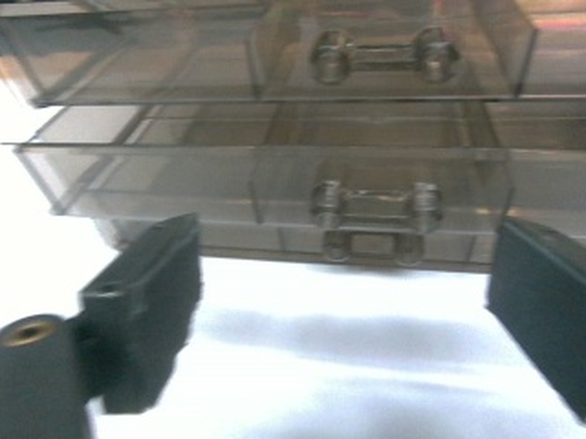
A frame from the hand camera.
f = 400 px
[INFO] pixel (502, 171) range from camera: 11.4 cm
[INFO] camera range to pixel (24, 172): 23.4 cm
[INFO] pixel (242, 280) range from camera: 16.0 cm
